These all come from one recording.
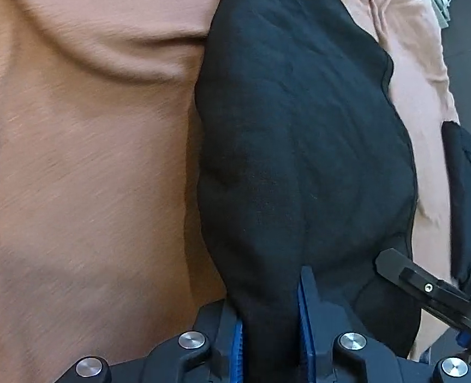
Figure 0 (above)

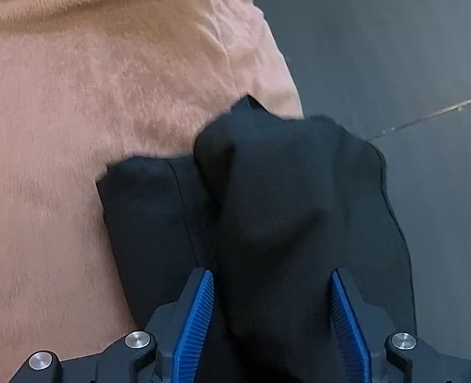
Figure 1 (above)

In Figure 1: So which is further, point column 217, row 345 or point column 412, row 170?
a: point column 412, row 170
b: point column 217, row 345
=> a
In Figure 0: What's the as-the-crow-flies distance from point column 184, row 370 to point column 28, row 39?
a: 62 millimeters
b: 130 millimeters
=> b
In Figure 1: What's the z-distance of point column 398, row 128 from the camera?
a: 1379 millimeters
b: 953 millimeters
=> b
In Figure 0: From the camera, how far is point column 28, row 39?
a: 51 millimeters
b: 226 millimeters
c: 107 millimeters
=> c
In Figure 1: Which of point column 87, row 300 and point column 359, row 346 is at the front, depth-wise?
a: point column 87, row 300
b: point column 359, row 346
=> b
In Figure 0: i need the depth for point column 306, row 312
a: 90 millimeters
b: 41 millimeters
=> a
